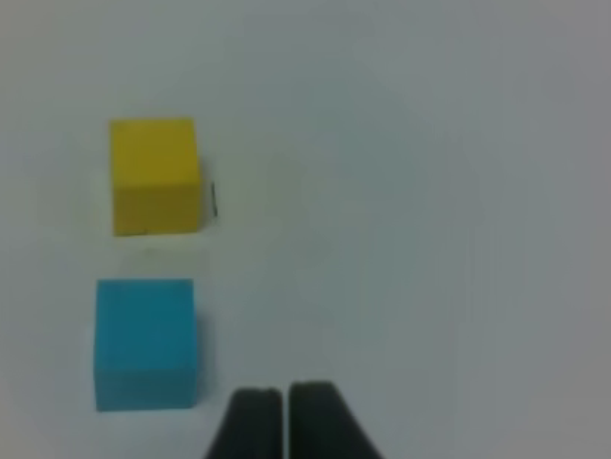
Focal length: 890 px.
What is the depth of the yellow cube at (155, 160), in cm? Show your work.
Actual size ≈ 5.1 cm
Endpoints: (154, 120), (158, 233)
Size in the image = √((158 - 154)² + (233 - 120)²) = 113 px
Distance from the camera = focal length · actual size / size in the image = 890 · 5.1 / 113 = 40.2 cm
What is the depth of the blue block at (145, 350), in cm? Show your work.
Actual size ≈ 5.2 cm
Endpoints: (145, 280), (145, 409)
Size in the image = 409 - 280 = 129 px
Distance from the camera = focal length · actual size / size in the image = 890 · 5.2 / 129 = 35.9 cm
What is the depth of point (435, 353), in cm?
38.6
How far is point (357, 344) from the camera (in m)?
0.386
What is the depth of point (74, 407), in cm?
35.9
